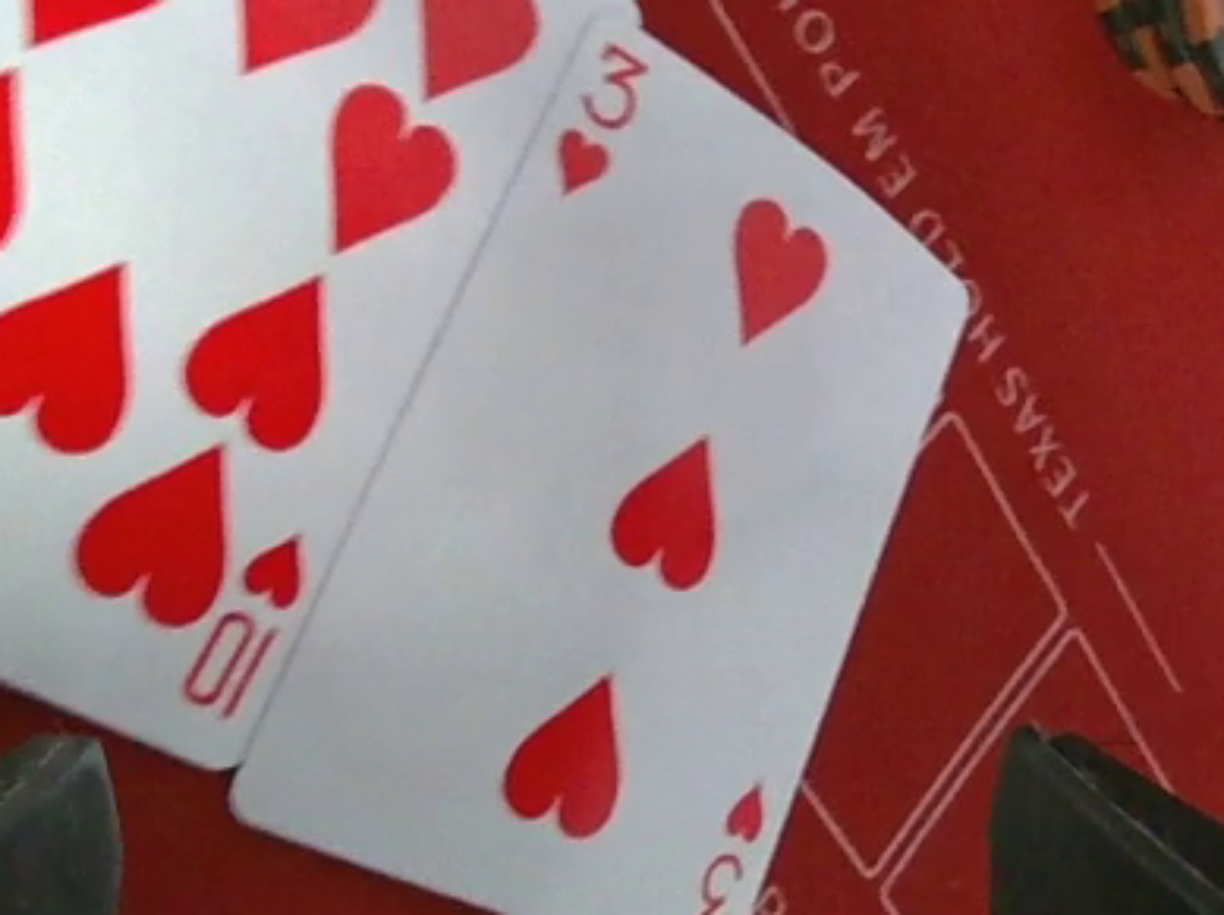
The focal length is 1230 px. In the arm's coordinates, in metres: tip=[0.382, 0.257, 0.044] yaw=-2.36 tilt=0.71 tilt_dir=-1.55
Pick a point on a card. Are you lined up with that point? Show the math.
Card: at (549, 702)
Spot straight below the gripper: (427, 742)
Error right in the picture ≈ 0.013 m
Error up in the picture ≈ 0.003 m
Picture right, in the arm's axes = (cos(yaw), sin(yaw)) = (cos(-2.36), sin(-2.36)) = (-0.710, -0.704)
Picture up, in the arm's axes = (-sin(yaw), cos(yaw)) = (0.704, -0.710)
Move = error right * picture right + error up * picture up = 0.013 * (-0.710, -0.704) + 0.003 * (0.704, -0.710) = (-0.007, -0.011) m
New position = tip + move = (0.382, 0.257) + (-0.007, -0.011) = (0.375, 0.246) m
Length of the move = sqrt((-0.007)^2 + (-0.011)^2) = 0.013 m
Lined up (within 0.02 m)? 0.013 < 0.02, so yes
